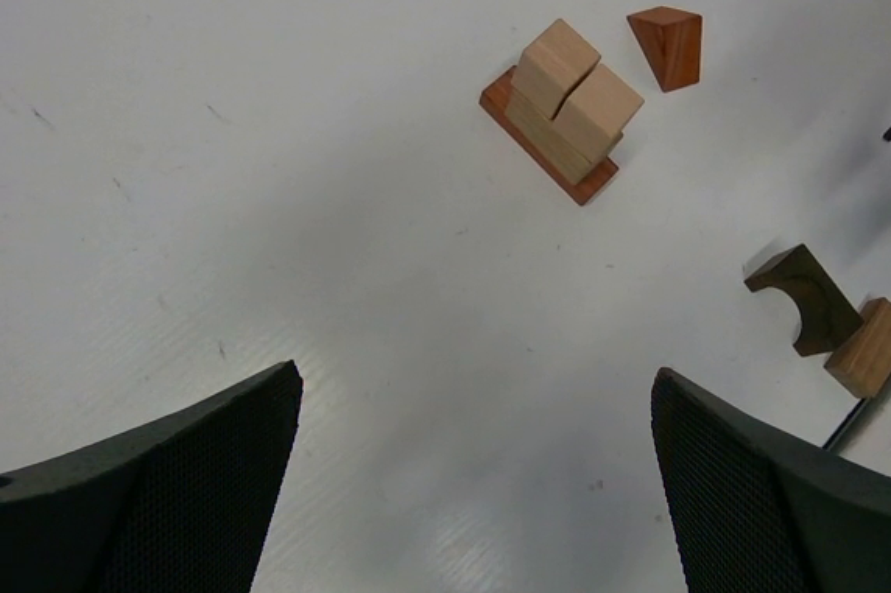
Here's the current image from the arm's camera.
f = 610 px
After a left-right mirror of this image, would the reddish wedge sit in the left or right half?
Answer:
left
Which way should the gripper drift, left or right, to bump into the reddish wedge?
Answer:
right
